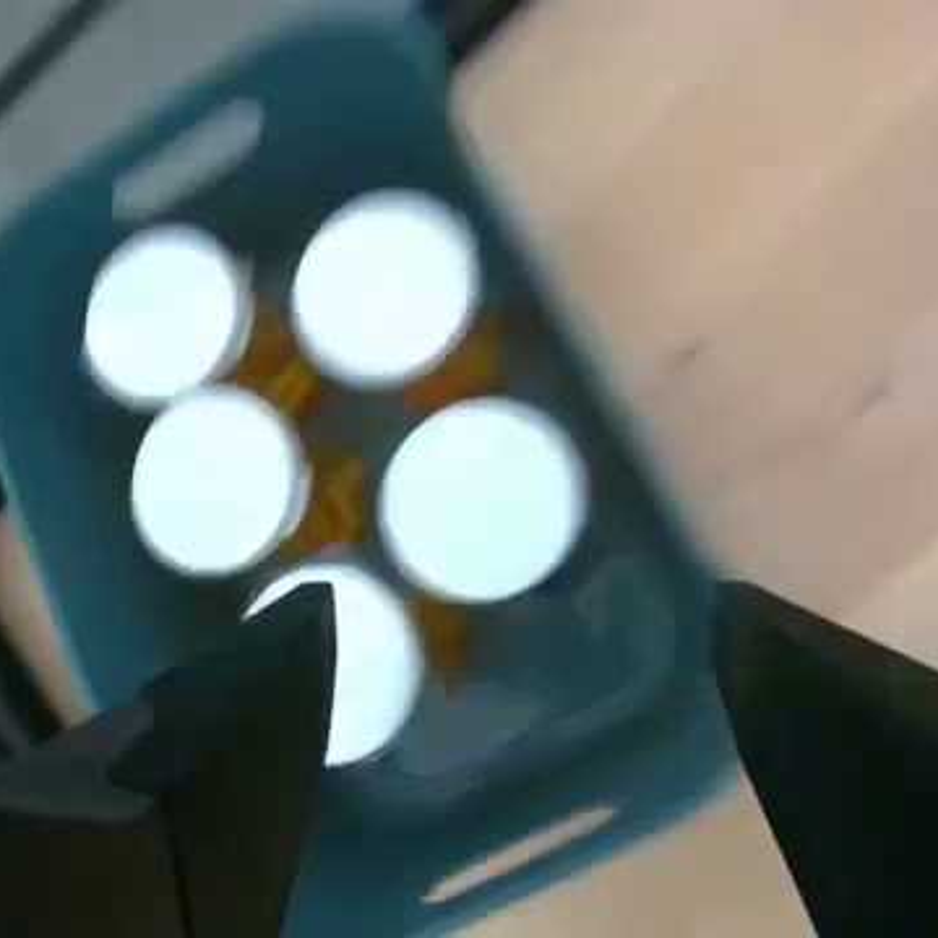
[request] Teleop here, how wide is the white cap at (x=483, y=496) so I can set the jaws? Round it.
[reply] Around 2 inches
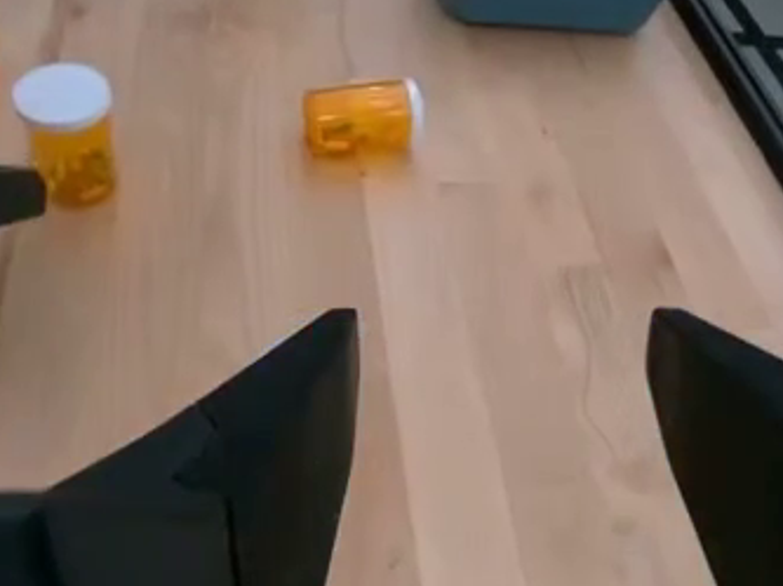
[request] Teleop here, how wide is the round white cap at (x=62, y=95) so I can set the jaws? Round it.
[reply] Around 2 inches
